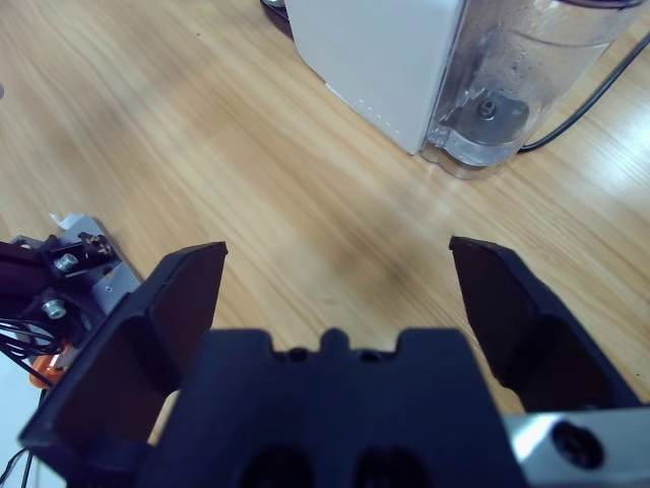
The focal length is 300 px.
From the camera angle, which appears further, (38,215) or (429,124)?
(38,215)

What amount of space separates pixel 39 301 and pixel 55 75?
1.014ft

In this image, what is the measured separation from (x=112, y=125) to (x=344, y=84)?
0.869 feet

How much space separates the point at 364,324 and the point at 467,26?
21.2 centimetres

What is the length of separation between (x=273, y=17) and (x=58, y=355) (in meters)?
0.413

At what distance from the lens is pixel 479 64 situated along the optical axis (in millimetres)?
174

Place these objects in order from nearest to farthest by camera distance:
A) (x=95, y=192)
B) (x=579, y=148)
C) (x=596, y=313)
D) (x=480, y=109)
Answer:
(x=480, y=109) < (x=596, y=313) < (x=579, y=148) < (x=95, y=192)

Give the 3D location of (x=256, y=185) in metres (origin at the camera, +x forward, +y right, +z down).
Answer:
(0.300, -0.077, -0.072)

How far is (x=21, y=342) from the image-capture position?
0.246 m

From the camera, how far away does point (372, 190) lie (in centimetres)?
28.6

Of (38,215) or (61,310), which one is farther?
(38,215)

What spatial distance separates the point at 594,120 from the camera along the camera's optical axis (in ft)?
0.914

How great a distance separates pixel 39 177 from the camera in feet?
1.090

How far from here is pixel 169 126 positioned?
0.327m

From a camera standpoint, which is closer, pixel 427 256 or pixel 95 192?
pixel 427 256

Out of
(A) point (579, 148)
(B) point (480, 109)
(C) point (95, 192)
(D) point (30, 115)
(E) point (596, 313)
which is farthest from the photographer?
(D) point (30, 115)

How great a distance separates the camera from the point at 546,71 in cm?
15.8

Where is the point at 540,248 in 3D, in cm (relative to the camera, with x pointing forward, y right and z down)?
(25.8, 17.8, -0.8)

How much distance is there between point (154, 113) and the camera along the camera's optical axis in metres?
0.333

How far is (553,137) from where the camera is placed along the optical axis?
10.83 inches

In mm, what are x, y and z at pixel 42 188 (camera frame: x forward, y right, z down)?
(328, -325, -77)

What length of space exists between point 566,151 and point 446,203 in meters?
0.121

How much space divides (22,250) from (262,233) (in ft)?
0.643
